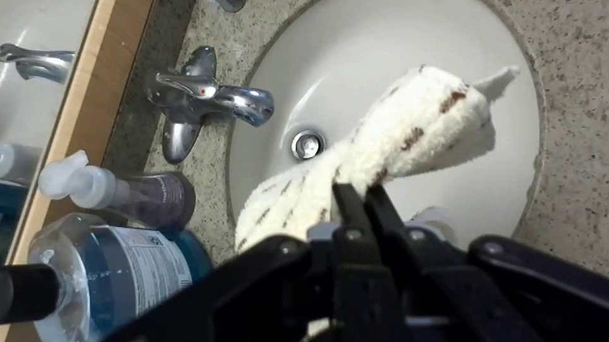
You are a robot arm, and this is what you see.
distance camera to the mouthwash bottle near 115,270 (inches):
15.3
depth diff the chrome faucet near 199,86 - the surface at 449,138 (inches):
12.0
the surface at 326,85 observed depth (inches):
23.7
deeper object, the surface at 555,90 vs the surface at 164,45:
surface at 164,45
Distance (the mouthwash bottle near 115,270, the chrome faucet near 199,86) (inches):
7.8
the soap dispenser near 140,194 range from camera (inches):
19.8
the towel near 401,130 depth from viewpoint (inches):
6.5
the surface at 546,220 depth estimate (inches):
18.5
